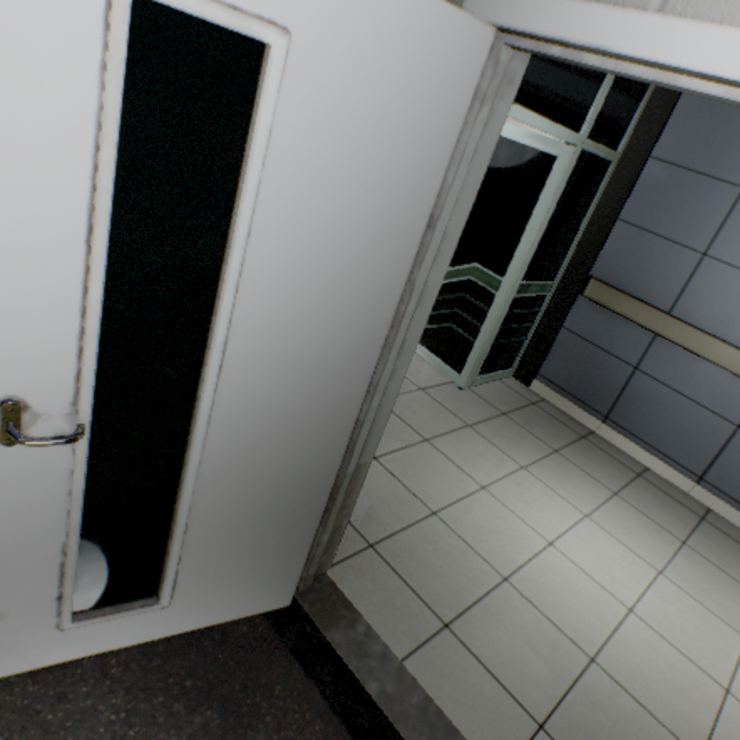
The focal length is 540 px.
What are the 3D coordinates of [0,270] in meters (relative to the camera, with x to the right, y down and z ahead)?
(-0.72, -0.20, 1.07)

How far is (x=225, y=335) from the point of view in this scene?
136cm

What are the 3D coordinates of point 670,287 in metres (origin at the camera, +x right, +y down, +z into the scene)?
(2.29, -0.63, 3.99)

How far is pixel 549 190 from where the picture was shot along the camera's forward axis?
370 centimetres

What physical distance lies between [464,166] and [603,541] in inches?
103

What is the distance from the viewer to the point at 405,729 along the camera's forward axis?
1.89 metres

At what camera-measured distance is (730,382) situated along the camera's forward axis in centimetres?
379

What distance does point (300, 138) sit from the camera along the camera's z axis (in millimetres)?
1190

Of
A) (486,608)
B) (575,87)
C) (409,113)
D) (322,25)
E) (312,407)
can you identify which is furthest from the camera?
(575,87)

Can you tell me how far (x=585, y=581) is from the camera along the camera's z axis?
9.31 ft

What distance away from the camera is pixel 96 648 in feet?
5.87

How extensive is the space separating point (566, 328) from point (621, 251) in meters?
0.77

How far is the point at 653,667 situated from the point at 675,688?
112mm

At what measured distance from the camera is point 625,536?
331cm

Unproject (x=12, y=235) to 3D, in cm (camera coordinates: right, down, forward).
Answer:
(-68, -26, 105)

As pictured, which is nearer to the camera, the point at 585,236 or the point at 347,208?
the point at 347,208

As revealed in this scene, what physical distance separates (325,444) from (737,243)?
3.51m

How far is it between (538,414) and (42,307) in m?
3.97

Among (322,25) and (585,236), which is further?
(585,236)

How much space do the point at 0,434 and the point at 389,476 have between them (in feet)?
7.09

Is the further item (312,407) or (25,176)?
(312,407)

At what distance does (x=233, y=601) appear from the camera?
1988 mm

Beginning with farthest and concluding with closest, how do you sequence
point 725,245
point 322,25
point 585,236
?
point 585,236 → point 725,245 → point 322,25
